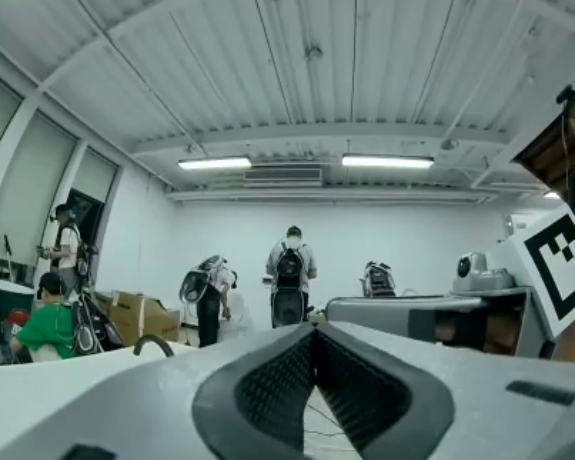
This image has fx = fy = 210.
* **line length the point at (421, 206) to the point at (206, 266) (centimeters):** 375
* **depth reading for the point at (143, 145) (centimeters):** 308
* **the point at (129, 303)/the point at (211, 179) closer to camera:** point at (129, 303)
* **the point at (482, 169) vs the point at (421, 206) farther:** point at (421, 206)
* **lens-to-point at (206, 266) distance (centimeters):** 277
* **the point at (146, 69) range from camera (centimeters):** 176
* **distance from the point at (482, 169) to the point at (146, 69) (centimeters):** 466
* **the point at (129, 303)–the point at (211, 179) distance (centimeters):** 270
